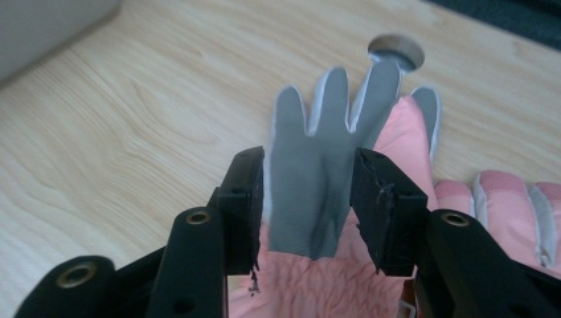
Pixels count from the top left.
Of the table seen at (134, 119) and the spot at (487, 51), which has the smaller depth?
Answer: the table seen at (134, 119)
For my depth test, please say which of the glove seen at (331, 164) and the spot at (323, 98) is the farther object.
Answer: the spot at (323, 98)
How far does the spot at (323, 98) sit from the spot at (420, 131), in m? Round it.
Answer: roughly 0.07 m
I need the actual distance from the table seen at (134, 119) to the glove seen at (331, 164), not the on-screen one. Use m. Round it.
Answer: roughly 0.16 m
Estimate the distance between the camera and the spot at (420, 131). Use m. Round it.
Answer: roughly 0.15 m
Along the viewing direction, how far away is the spot at (199, 147), in m? Round it.
Answer: roughly 0.21 m
